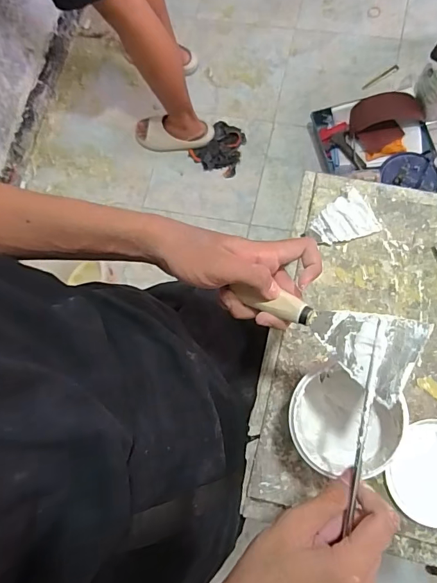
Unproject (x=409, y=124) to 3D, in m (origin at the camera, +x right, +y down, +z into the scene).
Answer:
(0.671, -0.579, 1.369)

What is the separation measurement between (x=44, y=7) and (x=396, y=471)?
2.001 metres

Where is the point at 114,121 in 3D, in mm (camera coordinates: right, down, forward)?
(-367, -642, 1716)

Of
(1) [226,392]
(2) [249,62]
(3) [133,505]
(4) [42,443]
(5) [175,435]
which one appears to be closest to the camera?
(4) [42,443]

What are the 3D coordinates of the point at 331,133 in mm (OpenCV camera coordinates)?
(421, -571, 1484)

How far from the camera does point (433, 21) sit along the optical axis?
1.596 meters

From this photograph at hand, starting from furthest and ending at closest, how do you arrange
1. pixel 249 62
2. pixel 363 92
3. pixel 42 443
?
pixel 249 62, pixel 363 92, pixel 42 443

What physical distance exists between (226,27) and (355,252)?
64.92 inches

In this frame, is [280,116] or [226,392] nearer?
[226,392]

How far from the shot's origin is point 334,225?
531 millimetres

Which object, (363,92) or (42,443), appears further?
(363,92)

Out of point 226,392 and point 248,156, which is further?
point 248,156

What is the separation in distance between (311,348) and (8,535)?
349 millimetres

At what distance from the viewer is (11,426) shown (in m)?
0.258

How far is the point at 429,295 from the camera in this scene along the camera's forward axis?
1.598 feet

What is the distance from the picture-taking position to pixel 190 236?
357mm

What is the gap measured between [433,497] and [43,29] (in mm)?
1997

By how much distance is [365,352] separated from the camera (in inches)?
12.58

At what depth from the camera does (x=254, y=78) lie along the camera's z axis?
1.651m

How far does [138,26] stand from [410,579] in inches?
67.80

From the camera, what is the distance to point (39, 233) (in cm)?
38.7

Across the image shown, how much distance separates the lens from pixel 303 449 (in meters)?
0.389

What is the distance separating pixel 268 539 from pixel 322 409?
176mm
